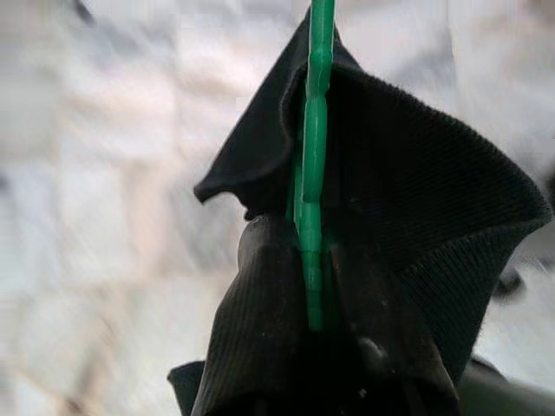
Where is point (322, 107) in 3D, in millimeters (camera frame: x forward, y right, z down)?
(86, 11, -24)

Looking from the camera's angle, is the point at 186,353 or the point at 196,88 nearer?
the point at 186,353

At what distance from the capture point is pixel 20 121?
0.797 metres

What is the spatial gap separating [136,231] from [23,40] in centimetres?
55.9

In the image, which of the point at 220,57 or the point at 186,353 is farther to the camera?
the point at 220,57

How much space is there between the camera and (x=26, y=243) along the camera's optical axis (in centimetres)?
76.3

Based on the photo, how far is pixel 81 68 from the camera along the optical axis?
2.637 ft

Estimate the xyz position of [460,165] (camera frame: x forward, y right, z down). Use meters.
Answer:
(0.080, 0.042, -0.010)

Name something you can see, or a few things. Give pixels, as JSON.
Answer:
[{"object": "green hanger", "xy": [310, 172]}]

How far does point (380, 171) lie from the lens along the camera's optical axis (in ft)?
0.315

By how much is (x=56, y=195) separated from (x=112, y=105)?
23.5 centimetres

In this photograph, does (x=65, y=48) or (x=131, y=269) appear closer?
(x=131, y=269)

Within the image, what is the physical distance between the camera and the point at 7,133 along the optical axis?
0.796m

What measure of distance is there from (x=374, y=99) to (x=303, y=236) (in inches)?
1.51

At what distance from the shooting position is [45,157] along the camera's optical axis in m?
0.782

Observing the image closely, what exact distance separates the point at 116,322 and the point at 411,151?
734 mm

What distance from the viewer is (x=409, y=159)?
0.088m

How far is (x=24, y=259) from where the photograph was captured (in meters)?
0.757
